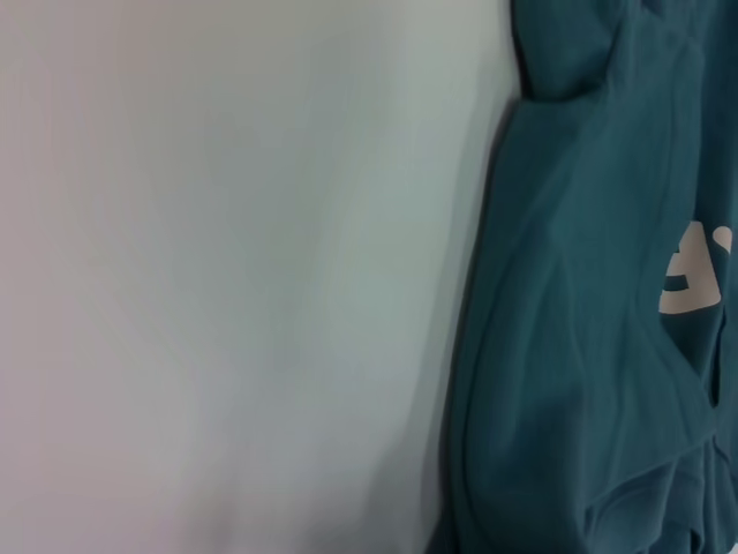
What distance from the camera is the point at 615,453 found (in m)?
0.281

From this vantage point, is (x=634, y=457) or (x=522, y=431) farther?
(x=634, y=457)

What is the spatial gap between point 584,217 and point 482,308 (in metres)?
0.059

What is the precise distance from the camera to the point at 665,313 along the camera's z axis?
1.158 feet

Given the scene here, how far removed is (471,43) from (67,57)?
13.4 centimetres

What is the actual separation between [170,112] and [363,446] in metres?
0.094

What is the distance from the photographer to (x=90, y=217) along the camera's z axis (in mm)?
120

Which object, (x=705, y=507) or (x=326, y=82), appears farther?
(x=705, y=507)

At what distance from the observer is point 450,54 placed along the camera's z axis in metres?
0.207

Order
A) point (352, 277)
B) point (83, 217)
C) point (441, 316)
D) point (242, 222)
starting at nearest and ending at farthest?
point (83, 217), point (242, 222), point (352, 277), point (441, 316)

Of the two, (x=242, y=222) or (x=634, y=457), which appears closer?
(x=242, y=222)

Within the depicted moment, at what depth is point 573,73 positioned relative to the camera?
23.0cm

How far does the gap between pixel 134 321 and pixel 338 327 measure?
0.183ft

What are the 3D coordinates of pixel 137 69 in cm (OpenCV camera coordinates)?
(-4.0, -3.8, 12.7)

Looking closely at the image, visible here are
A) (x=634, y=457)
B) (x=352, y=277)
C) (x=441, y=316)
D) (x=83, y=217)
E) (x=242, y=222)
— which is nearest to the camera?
(x=83, y=217)

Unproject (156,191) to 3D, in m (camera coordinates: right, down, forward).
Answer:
(-0.038, -0.017, 0.130)

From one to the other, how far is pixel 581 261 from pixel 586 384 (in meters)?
0.045

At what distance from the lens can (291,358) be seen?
15.7cm

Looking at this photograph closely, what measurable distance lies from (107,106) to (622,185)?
209mm

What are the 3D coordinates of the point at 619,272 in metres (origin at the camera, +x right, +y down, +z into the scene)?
(0.102, -0.004, 0.280)

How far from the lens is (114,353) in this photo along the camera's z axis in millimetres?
124

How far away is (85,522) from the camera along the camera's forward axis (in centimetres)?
12.0

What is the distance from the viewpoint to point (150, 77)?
0.422 feet
